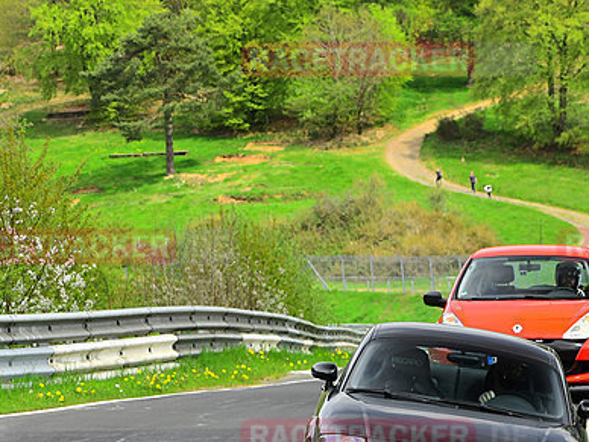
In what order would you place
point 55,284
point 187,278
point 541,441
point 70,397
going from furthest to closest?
point 187,278 > point 55,284 > point 70,397 > point 541,441

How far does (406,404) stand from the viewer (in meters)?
8.93

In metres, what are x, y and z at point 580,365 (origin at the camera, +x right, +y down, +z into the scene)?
(3.42, 1.72, 16.54)

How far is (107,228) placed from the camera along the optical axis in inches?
1147

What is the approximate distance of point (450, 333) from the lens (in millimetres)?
9635

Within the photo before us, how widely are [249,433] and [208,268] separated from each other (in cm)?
1889

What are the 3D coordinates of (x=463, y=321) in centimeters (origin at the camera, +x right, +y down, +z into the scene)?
(202, 120, 1666)

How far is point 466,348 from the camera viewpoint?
9452 millimetres

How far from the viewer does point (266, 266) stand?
35.1m

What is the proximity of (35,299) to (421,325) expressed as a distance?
17518mm

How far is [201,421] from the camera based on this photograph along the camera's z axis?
1533 centimetres

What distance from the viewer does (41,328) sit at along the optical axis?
19046 millimetres

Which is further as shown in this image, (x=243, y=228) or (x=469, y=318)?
(x=243, y=228)

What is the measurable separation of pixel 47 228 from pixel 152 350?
6.52 metres

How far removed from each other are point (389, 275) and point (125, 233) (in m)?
45.2

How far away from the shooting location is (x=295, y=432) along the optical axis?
14390 mm

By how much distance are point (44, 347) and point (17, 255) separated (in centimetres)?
844

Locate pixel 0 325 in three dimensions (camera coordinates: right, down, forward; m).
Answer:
(-3.69, 1.33, 17.93)

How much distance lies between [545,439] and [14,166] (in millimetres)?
22061

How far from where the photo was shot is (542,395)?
9.29 meters

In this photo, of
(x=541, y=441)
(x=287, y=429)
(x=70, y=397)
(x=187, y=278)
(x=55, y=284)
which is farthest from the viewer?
(x=187, y=278)

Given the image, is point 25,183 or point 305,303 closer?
point 25,183

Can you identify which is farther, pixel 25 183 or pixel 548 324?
pixel 25 183
